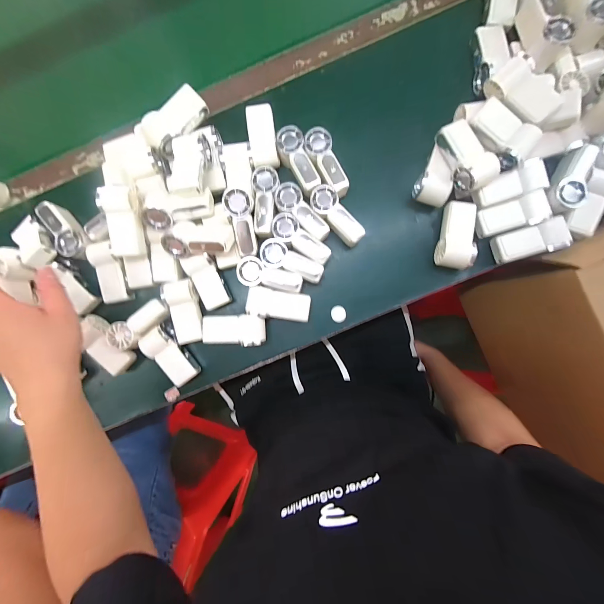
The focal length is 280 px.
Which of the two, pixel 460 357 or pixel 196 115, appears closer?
pixel 196 115

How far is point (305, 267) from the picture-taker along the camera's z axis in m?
0.400

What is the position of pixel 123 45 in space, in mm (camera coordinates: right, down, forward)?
(-336, -483, 521)

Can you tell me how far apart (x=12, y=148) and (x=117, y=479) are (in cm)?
64.3

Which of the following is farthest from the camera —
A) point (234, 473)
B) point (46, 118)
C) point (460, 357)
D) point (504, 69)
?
point (460, 357)

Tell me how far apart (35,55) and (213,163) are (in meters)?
0.411

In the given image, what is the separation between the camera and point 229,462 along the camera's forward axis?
0.895 metres

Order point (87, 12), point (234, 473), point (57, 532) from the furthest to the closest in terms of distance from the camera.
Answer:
1. point (234, 473)
2. point (87, 12)
3. point (57, 532)

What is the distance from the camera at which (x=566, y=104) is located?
0.347 m

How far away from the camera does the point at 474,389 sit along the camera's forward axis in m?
0.469

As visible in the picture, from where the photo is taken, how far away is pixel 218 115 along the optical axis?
432 mm

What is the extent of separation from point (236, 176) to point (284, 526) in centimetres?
43.2

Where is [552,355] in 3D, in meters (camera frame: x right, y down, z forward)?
(0.402, 0.086, 0.445)

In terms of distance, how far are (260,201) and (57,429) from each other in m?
0.364

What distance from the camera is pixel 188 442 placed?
95.4 centimetres

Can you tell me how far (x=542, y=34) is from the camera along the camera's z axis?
348 millimetres

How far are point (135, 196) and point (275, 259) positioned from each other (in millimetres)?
213

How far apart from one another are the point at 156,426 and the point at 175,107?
665mm

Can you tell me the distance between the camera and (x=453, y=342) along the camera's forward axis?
1.079 metres

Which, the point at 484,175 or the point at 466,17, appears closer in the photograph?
the point at 484,175

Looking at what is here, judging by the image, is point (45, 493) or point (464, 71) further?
point (464, 71)

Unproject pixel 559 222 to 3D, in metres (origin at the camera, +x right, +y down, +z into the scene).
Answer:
(0.349, -0.108, 0.375)

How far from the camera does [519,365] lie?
0.523m
